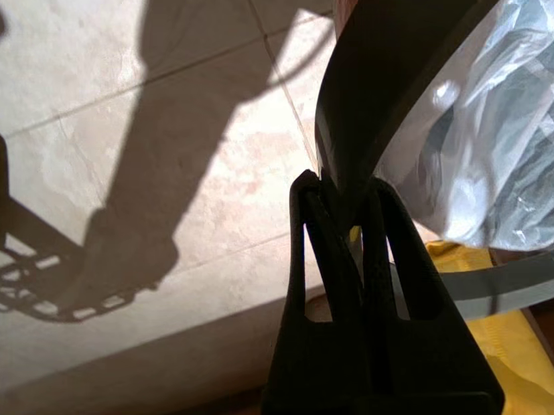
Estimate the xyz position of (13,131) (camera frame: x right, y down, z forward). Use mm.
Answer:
(-261, -76, 455)

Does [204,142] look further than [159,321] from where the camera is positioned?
No

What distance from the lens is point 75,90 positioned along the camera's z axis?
0.43 meters

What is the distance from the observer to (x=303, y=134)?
0.51m

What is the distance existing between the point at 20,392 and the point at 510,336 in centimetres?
90.8

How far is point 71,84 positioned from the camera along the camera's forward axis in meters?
0.42

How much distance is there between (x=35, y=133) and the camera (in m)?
0.46

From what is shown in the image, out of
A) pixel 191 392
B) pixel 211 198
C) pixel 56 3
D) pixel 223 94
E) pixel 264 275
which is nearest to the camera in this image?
pixel 56 3

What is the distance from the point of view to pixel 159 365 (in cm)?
91.6

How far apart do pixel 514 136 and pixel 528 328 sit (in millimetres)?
557

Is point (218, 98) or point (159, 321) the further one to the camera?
point (159, 321)

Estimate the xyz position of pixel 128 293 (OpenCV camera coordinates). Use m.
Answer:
(-0.230, 0.134, 0.702)

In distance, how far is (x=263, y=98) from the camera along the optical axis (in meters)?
0.46

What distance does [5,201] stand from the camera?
1.711ft

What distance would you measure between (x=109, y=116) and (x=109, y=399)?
78.0 cm

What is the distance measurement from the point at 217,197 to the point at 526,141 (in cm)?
42.9

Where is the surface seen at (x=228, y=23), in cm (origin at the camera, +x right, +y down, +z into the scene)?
(-4.4, -16.7, 39.7)

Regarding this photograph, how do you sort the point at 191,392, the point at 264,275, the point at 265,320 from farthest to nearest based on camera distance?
1. the point at 191,392
2. the point at 265,320
3. the point at 264,275

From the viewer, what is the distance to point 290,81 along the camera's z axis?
0.45m

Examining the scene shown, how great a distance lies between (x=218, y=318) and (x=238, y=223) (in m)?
0.27

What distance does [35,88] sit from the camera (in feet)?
1.39

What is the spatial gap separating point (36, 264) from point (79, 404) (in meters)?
0.52

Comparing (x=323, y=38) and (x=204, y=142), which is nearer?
(x=323, y=38)
